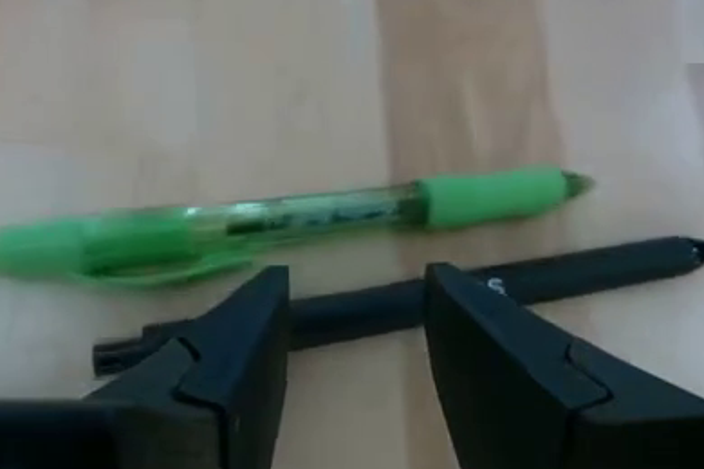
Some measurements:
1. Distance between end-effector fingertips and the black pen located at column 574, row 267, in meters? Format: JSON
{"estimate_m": 0.056}
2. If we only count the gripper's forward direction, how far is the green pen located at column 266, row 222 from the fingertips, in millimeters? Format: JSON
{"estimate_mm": 16}
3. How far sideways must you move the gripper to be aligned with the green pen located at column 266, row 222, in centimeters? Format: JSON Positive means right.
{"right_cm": -1.9}
